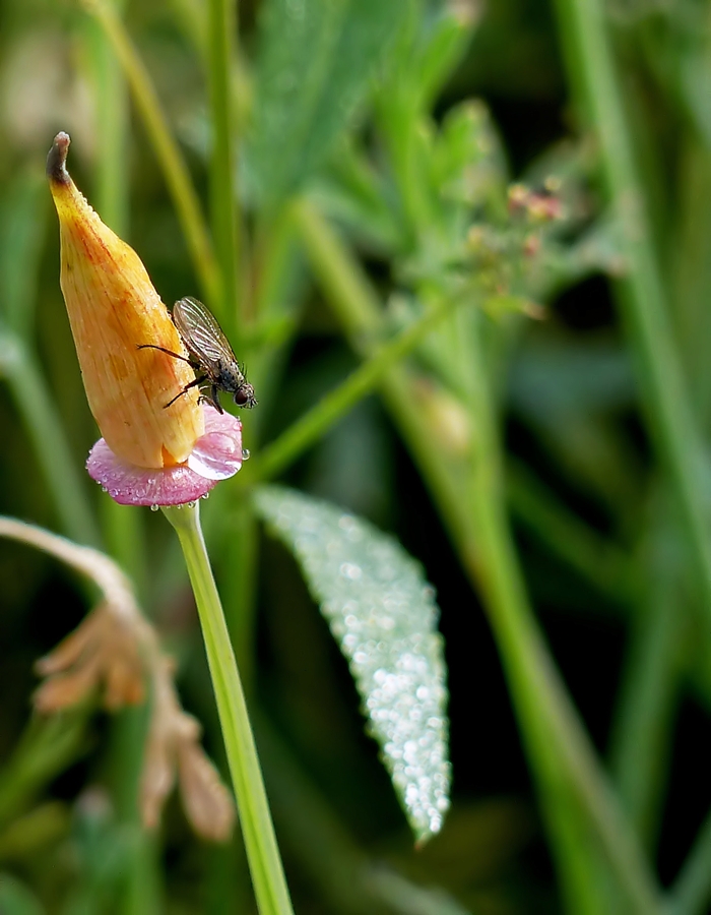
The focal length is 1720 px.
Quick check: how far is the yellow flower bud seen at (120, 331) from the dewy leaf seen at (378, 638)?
1.5 in
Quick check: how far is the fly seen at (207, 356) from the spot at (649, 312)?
2.9 in
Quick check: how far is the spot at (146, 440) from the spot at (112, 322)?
0.3 in
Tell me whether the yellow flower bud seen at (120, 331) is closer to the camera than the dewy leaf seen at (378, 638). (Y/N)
Y
